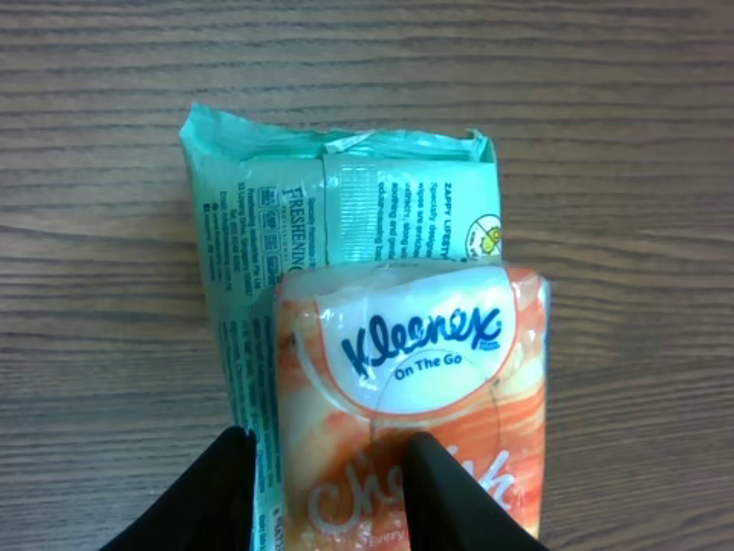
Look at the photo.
Roughly how far is point x=393, y=147 from point x=57, y=88 in the actual scene? Tell me briefly. -> Best guess: 0.151 meters.
Is the camera closer to point x=427, y=375 than to point x=334, y=106? -> yep
how far point x=334, y=106 from point x=427, y=375
Tell me briefly. -> They're about 0.158 meters apart.
What's the range from the camera to point x=393, y=147? Tell me briefly. -> Its depth is about 0.112 meters.
Which is closer: point x=182, y=210, point x=503, y=325? Tell me briefly. -> Point x=503, y=325, it seems.
What's the distance to point x=419, y=525 from the camera position? Tell me briefly. -> Its depth is about 0.083 meters.
